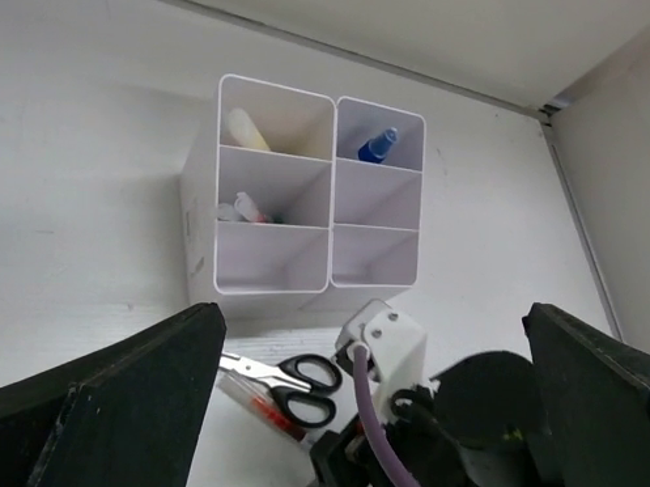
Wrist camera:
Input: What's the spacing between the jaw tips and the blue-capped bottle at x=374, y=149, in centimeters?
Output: 32.8 centimeters.
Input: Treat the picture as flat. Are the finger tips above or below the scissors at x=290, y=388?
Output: Above.
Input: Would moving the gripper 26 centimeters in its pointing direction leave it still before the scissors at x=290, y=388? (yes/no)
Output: No.
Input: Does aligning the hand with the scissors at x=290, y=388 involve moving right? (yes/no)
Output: No.
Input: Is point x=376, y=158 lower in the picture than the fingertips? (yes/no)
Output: No.
